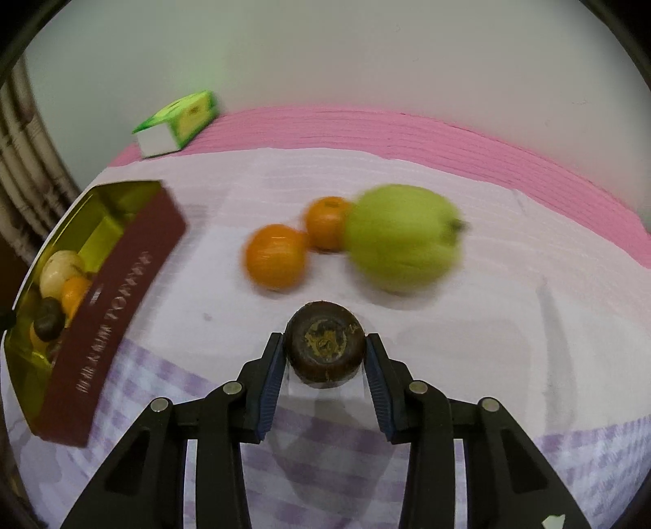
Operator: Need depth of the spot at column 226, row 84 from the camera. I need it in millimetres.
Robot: 312
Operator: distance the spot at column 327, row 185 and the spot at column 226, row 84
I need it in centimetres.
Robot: 31.4
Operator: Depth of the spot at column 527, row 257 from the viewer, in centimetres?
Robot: 15.7
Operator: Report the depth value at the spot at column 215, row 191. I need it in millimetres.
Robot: 225
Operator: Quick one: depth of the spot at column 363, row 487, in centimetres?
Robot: 9.1
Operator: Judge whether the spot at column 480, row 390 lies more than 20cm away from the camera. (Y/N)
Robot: N.
